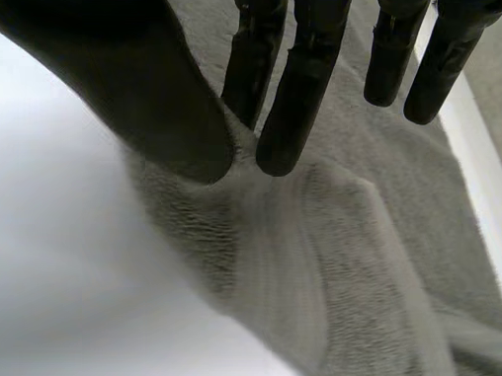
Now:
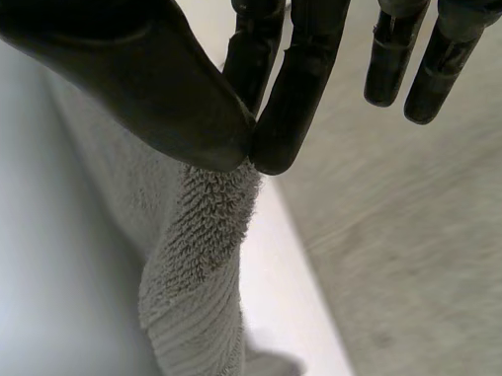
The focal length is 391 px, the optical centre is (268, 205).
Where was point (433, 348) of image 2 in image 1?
out of view
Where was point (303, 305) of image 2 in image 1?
out of view
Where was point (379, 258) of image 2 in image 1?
out of view
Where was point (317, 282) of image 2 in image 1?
out of view
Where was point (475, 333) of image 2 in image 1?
out of view
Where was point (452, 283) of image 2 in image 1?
out of view
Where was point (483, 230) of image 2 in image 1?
out of view
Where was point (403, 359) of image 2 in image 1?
out of view
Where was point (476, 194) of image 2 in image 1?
out of view
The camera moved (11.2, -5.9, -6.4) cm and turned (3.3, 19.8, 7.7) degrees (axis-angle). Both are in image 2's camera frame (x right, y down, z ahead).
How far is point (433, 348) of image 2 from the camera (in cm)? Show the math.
In image 1: out of view, so can't triangulate
Estimated depth: about 59.3 cm
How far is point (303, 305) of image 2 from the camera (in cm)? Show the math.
In image 1: out of view, so can't triangulate
Estimated depth: about 64.3 cm
